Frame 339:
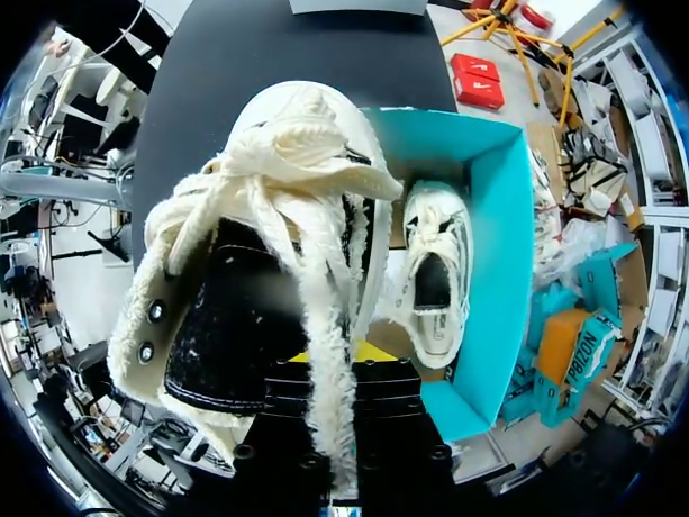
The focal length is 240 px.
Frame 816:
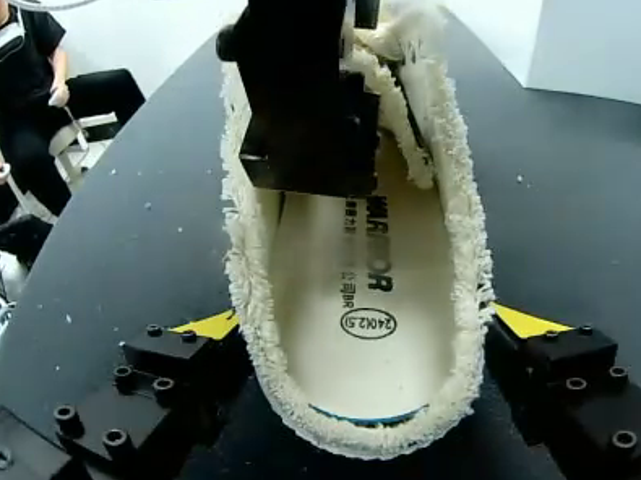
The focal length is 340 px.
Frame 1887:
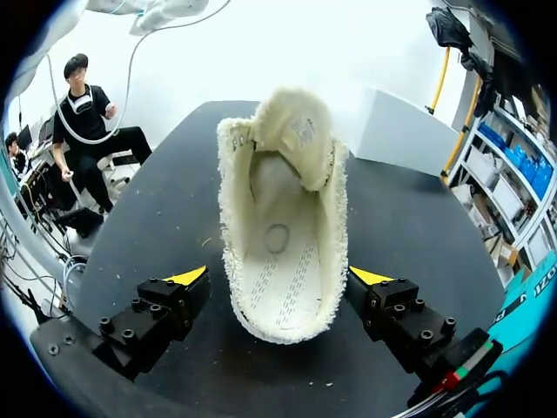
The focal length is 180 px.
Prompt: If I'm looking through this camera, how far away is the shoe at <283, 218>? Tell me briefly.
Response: Roughly 6.8 inches.

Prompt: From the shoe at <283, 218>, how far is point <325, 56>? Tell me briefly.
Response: It's about 58.7 inches.

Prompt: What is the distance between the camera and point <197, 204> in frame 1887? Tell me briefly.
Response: I'd say 7.6 inches.

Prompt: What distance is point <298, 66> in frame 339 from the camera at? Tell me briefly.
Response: Somewhere near 12.8 inches.

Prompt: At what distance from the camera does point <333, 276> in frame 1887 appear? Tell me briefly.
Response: Its depth is about 3.9 inches.

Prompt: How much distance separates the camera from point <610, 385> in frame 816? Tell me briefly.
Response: That's 2.1 inches.

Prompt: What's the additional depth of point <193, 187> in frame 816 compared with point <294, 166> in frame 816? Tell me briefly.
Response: Around 4.3 inches, I think.

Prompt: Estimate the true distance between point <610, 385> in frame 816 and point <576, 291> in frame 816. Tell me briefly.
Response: Estimated: 3.7 inches.

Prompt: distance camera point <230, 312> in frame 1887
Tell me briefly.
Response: 4.7 inches from the camera.

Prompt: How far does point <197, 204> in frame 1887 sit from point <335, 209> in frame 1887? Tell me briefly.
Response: About 6.0 inches.

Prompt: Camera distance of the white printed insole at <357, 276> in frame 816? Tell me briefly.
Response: Somewhere near 4.6 inches.

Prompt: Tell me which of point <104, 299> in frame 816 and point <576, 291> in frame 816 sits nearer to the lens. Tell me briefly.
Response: Point <576, 291> in frame 816 is closer.

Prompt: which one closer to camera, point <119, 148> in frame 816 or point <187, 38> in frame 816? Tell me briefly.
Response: Pretty sure it's point <119, 148> in frame 816.

